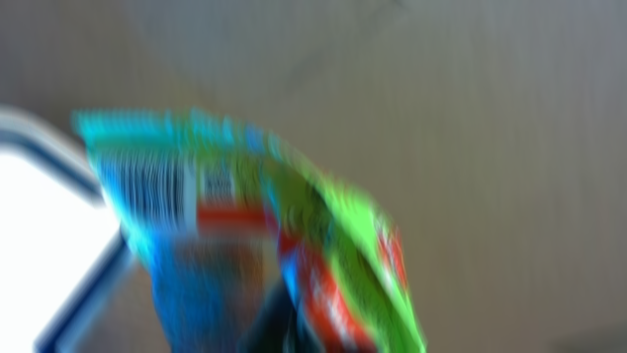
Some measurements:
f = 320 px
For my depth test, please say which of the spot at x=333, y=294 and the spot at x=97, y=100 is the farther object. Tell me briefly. It's the spot at x=97, y=100.
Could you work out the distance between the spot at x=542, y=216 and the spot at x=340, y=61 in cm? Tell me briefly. Close to 26.7 centimetres.
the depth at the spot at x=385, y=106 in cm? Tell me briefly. Roughly 22.7 centimetres from the viewpoint.
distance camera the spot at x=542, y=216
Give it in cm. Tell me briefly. Looks like 32.1 centimetres.
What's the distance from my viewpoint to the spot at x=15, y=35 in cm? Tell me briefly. The spot at x=15, y=35 sits about 17.7 centimetres away.
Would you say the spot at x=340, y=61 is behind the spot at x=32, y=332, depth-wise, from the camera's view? Yes.
